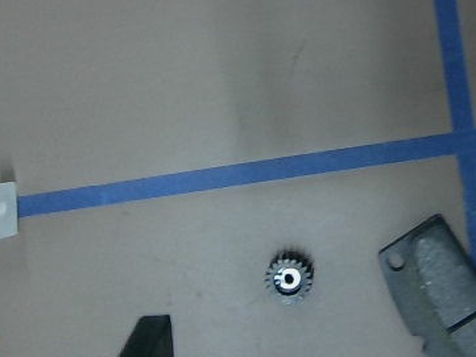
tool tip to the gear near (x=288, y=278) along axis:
0.12 m
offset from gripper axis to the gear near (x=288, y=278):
0.02 m left and 0.04 m down
